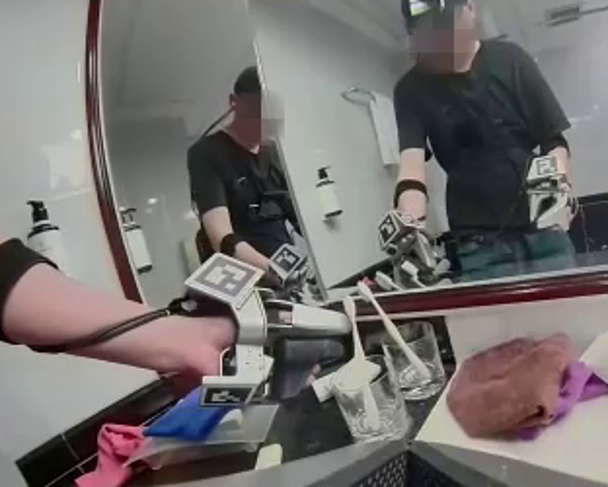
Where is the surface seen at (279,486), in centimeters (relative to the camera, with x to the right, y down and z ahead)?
(-1.1, 6.3, 6.5)

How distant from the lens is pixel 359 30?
1458 mm

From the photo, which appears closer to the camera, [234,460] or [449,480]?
[449,480]

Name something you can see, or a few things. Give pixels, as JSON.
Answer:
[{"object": "white toothbrush", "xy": [357, 336]}]

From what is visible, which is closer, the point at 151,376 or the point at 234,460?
the point at 234,460

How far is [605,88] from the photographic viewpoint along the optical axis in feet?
4.186

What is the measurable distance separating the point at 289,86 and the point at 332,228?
0.530 metres

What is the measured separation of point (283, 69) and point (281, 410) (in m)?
1.068

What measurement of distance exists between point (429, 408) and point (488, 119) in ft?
2.590

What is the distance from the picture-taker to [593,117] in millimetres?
1389

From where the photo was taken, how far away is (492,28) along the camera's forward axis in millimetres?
1471

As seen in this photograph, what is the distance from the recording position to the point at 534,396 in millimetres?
190

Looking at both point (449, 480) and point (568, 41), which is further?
point (568, 41)

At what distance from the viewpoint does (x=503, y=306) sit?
315 millimetres

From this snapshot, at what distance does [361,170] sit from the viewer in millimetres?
1232

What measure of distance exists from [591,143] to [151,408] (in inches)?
108.08

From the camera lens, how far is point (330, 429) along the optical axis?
1.209 ft

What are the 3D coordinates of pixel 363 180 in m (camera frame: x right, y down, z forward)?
(0.238, -0.270, 1.228)
